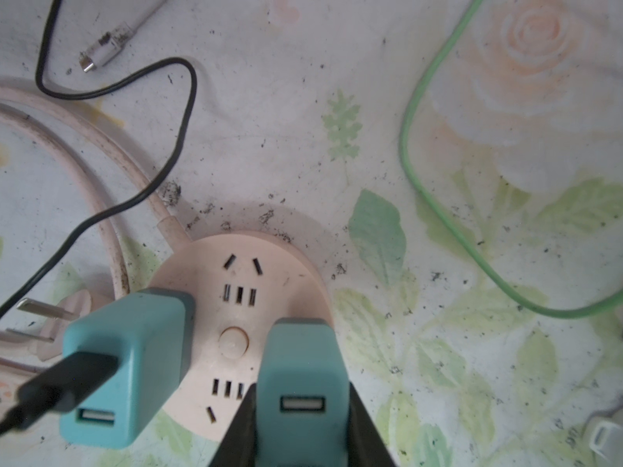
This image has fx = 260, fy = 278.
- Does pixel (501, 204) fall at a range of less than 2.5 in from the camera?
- no
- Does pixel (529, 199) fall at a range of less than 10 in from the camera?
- yes
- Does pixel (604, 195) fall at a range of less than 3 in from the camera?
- no
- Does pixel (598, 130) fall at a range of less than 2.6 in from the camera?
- no
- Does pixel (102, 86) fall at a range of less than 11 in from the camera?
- yes
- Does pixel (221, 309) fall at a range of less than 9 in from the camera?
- yes
